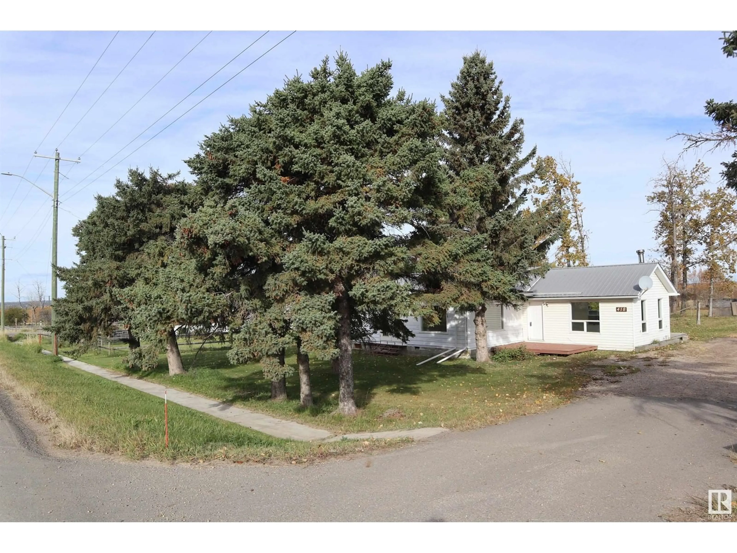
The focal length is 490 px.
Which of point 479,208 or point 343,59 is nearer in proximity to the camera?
point 343,59

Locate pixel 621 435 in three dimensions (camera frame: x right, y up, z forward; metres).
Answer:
(4.11, -2.59, 7.99)

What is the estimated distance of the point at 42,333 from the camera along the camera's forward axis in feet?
150

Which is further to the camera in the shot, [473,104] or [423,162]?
[473,104]

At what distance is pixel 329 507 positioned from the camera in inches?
204

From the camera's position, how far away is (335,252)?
9773 millimetres

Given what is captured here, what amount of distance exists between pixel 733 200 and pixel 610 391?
27.9 metres

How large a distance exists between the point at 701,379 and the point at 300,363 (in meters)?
10.8

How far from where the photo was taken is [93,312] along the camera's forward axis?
734 inches

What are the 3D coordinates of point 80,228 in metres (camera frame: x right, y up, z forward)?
(-12.76, 2.14, 21.78)

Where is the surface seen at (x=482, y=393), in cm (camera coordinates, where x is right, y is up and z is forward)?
(303, -311, 1300)

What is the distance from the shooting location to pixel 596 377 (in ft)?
47.8

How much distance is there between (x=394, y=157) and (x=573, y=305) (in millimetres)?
16020

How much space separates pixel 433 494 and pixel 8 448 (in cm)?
724

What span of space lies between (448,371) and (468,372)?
0.78m

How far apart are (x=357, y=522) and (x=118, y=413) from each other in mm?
7825

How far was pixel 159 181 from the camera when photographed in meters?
19.3

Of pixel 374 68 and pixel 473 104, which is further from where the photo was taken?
pixel 473 104

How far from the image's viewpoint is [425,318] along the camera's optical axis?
1124cm

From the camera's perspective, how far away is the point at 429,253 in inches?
438

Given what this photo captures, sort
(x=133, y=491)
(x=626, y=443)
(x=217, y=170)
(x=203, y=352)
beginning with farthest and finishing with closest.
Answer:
(x=203, y=352)
(x=217, y=170)
(x=626, y=443)
(x=133, y=491)

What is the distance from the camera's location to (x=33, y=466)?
694cm

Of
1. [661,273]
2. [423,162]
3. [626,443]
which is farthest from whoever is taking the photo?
[661,273]
